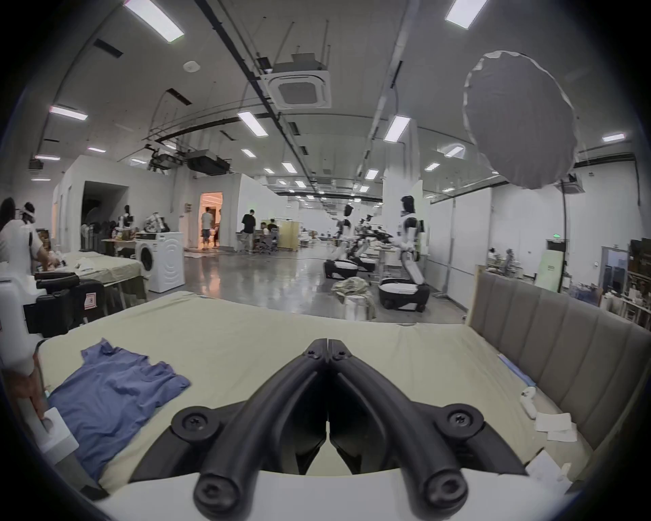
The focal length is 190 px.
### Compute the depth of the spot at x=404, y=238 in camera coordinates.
Approximately 2.43 meters

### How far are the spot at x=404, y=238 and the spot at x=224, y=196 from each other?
Approximately 6.97 meters

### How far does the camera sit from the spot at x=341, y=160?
Approximately 8.16 meters

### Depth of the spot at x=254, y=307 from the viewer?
Approximately 1.11 meters

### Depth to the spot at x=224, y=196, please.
Approximately 6.69 meters

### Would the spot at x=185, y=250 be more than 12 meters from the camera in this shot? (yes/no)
No

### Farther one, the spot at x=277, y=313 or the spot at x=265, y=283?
The spot at x=265, y=283

